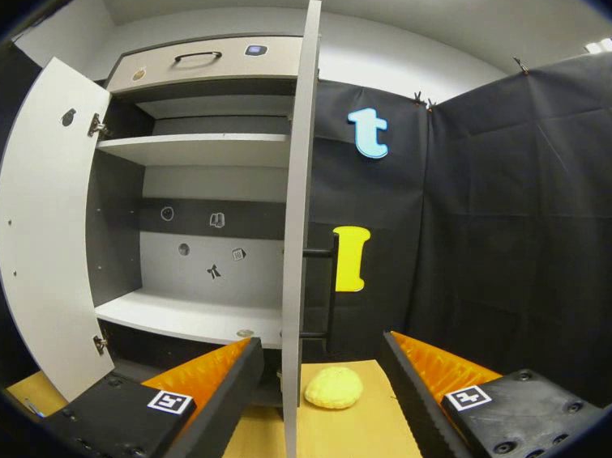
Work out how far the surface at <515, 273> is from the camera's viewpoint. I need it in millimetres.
659 millimetres.

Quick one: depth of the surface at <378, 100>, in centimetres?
112.5 centimetres.

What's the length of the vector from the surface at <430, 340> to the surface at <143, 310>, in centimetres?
114.8 centimetres.

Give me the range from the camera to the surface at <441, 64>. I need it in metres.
1.254 metres.

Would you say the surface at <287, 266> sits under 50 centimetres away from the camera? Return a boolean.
True

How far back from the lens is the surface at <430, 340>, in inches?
39.7 inches.

